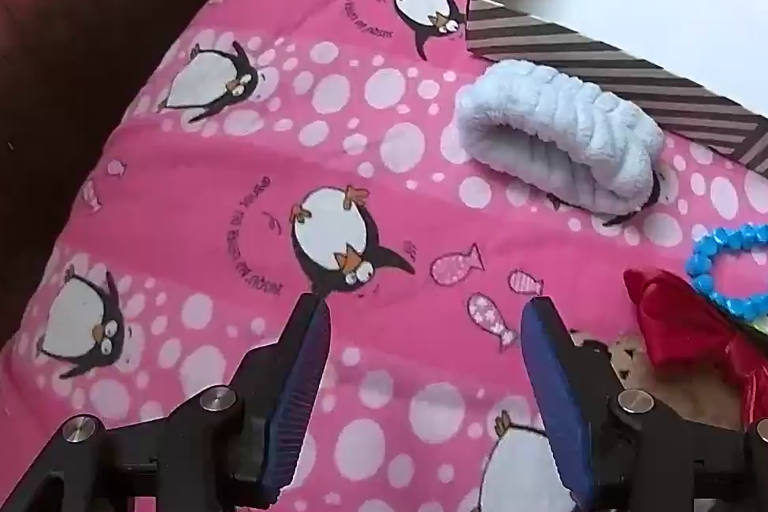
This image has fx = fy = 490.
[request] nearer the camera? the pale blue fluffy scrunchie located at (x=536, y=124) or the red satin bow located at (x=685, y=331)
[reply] the red satin bow
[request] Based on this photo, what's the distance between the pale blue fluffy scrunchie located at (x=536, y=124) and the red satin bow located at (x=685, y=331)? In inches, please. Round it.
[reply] 3 in
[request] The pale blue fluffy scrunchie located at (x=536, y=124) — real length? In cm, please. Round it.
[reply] 8 cm
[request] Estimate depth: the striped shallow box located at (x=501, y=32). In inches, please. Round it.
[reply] 8 in
